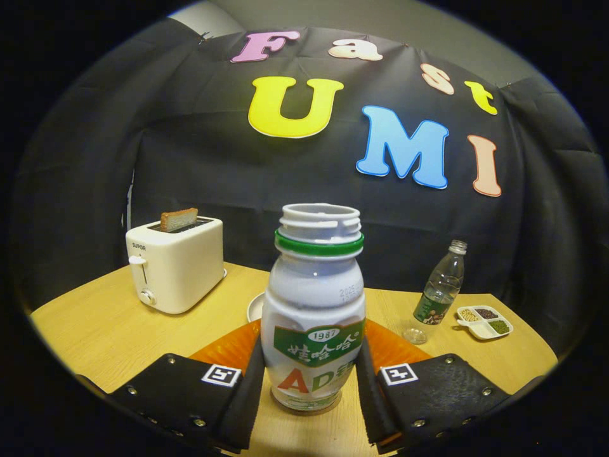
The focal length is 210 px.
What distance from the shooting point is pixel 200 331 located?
271 millimetres

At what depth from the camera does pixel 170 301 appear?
0.290 metres

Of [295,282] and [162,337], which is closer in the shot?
[295,282]

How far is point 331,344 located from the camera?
0.084 m

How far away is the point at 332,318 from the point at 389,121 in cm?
70.0

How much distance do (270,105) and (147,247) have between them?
58.2 centimetres

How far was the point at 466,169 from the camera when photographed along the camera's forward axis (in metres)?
0.555

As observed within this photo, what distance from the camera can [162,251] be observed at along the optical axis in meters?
0.272

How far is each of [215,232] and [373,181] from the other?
0.463 m

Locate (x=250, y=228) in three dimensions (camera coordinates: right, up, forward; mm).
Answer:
(-164, 2, 621)

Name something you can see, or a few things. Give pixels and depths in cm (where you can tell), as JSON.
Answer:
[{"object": "small white divided dish", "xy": [484, 322]}, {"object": "cream toaster", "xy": [175, 264], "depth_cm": 29.3}, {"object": "thin round coaster", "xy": [311, 412]}, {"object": "clear plastic bottle", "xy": [442, 285]}, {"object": "cup", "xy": [255, 307], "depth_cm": 35.3}, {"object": "wooden table", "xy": [93, 324]}]

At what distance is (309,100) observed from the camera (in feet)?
1.811

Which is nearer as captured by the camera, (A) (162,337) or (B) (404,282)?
(A) (162,337)

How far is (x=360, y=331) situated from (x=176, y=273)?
318mm

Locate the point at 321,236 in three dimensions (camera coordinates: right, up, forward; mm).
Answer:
(7, -4, 83)

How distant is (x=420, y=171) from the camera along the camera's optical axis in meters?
0.573

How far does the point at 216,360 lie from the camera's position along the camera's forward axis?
0.255 ft

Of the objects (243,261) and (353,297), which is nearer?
(353,297)
